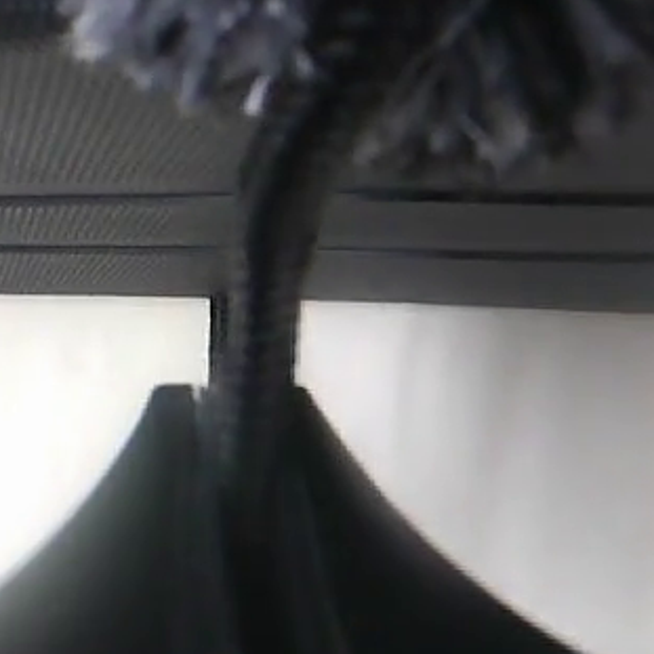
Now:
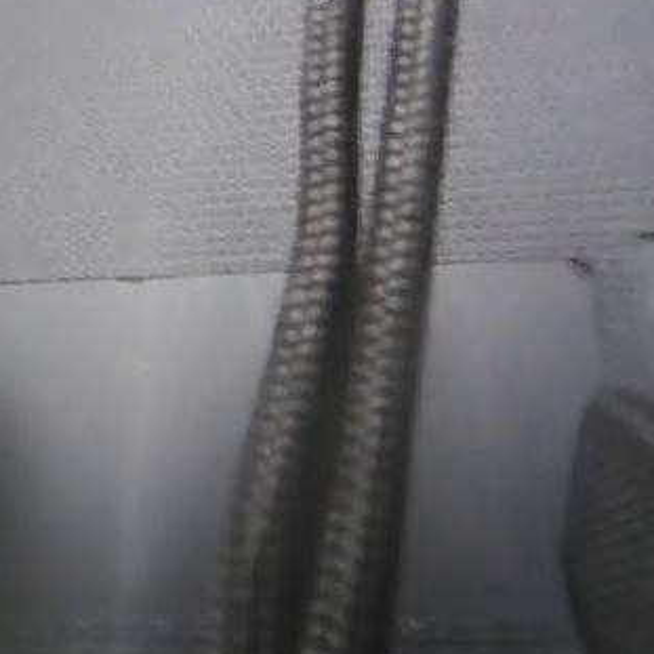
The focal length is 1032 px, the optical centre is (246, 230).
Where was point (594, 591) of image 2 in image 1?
on the gripper
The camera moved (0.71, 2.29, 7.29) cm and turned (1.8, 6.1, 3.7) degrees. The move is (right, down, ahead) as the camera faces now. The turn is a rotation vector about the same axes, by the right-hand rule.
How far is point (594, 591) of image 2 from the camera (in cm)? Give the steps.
Same point in image 1: it moves with the camera, so can't triangulate
Estimated depth ≈ 11.4 cm
